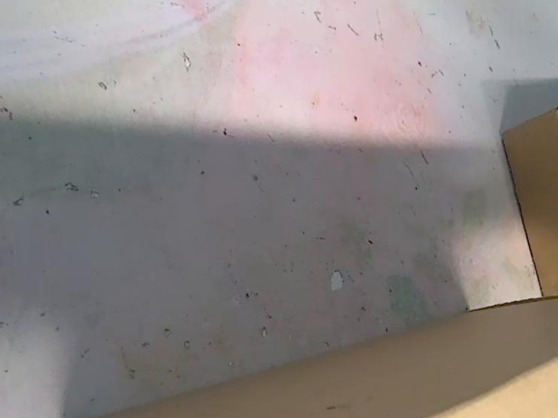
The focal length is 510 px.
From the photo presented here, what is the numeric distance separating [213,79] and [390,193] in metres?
0.139

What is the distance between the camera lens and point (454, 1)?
463 millimetres

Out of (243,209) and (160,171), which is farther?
(243,209)

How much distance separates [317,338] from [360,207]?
0.090 m

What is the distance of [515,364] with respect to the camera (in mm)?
128

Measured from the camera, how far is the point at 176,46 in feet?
0.932

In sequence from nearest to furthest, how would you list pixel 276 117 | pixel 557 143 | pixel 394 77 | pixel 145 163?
pixel 145 163
pixel 276 117
pixel 394 77
pixel 557 143

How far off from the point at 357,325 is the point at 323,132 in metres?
0.116

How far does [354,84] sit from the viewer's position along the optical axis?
0.359 meters

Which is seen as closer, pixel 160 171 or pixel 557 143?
pixel 160 171

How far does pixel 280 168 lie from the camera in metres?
0.303

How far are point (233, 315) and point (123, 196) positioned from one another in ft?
0.243

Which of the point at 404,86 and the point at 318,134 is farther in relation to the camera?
the point at 404,86

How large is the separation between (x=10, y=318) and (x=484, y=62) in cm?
42.8

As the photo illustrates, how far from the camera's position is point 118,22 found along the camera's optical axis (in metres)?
0.270

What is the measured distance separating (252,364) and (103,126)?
12.7cm

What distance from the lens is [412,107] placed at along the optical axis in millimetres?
391

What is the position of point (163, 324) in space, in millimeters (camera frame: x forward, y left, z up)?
(239, 53, -52)

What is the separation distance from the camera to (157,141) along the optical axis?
0.264 m

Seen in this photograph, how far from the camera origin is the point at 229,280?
26.5cm

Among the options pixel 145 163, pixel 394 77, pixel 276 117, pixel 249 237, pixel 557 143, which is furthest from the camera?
pixel 557 143

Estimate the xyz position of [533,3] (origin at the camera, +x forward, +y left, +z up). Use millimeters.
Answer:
(564, -278, 204)

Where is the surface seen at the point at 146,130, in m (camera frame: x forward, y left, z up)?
(0.262, 0.062, 0.032)
